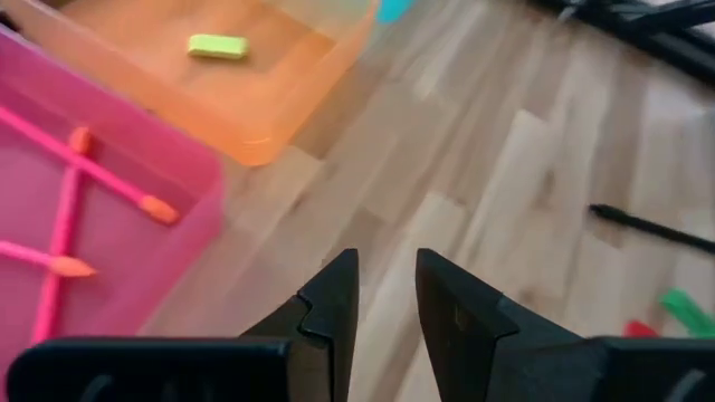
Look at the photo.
1. If you cut the photo in half but wanted to keep the yellow eraser, which half would you keep, left or right?
left
2. With the camera turning leftward, would whatever is at the centre of the current view leave the shot later or earlier than the yellow eraser?
earlier
